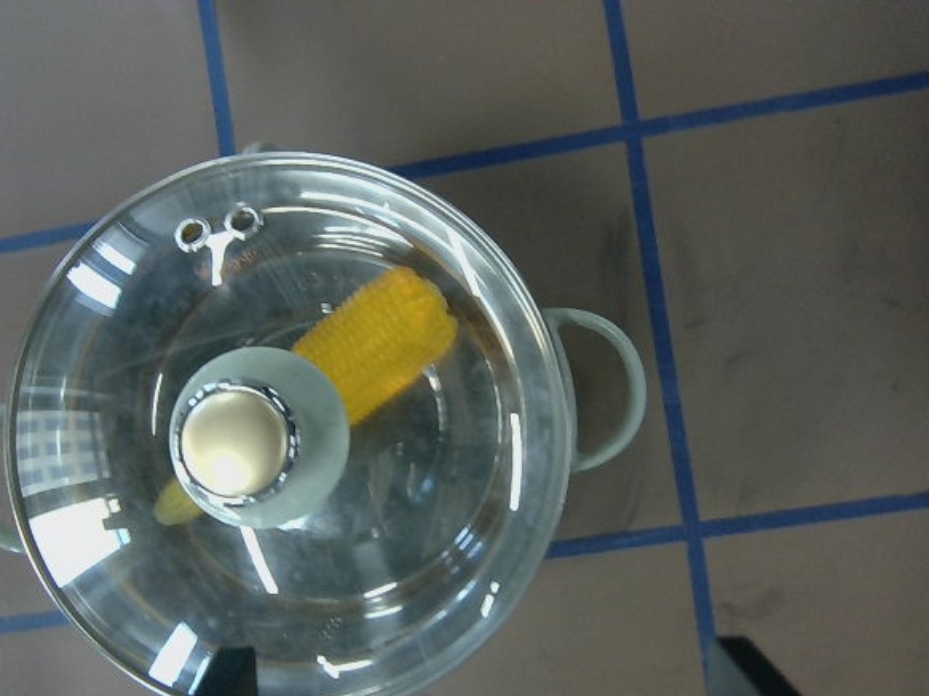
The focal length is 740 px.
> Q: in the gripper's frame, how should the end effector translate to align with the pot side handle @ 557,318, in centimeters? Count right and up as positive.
(+4.7, +7.1)
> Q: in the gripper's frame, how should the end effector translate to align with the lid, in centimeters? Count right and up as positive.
(-6.0, +2.7)
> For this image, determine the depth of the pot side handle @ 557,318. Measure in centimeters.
32.4
